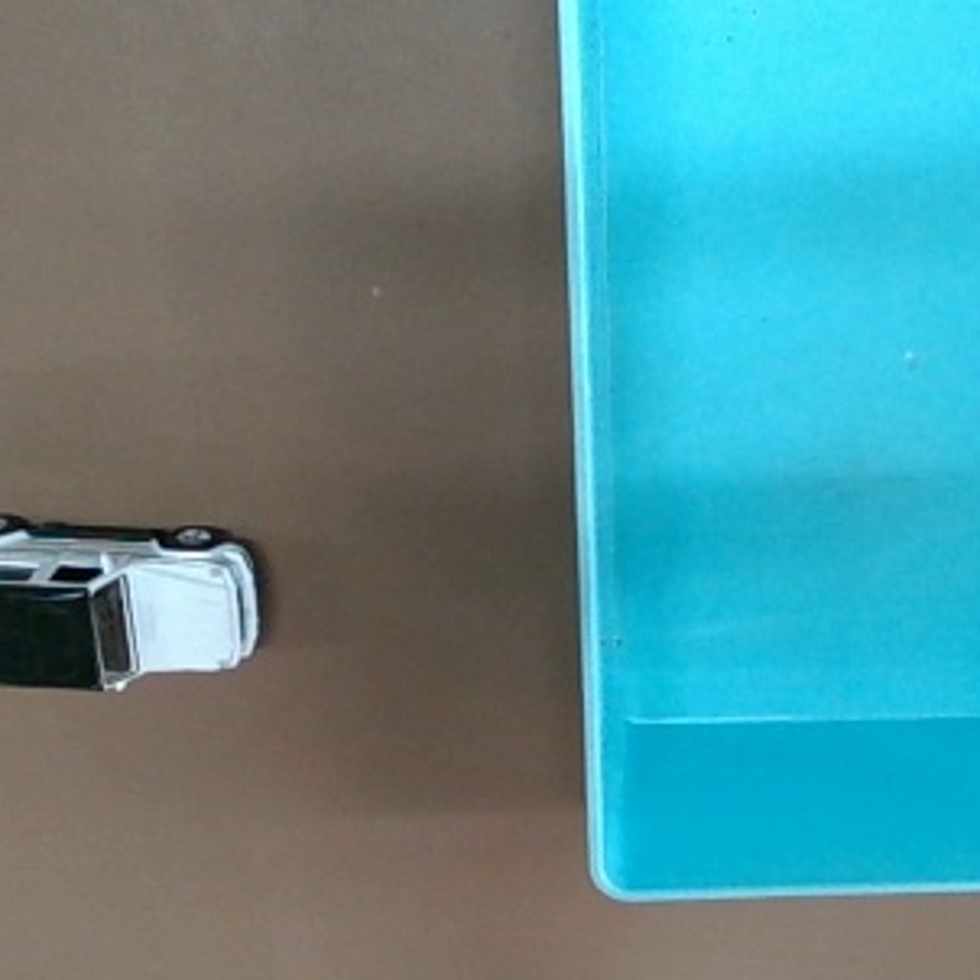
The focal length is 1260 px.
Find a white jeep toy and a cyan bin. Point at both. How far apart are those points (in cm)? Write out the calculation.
White jeep toy: at (82, 608), depth ≈ 44.6 cm
Cyan bin: at (939, 855), depth ≈ 43.9 cm
Difference across the image ≈ 31.5 cm
Depth difference = 44.6 - 43.9 = 0.7 cm
Straight-line distance = sqrt(difference across the image^2 + depth difference^2) = sqrt(31.5^2 + 0.7^2) = 31.5 cm
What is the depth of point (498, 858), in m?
0.553
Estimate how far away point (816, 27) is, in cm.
40.0
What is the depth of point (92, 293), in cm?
44.5
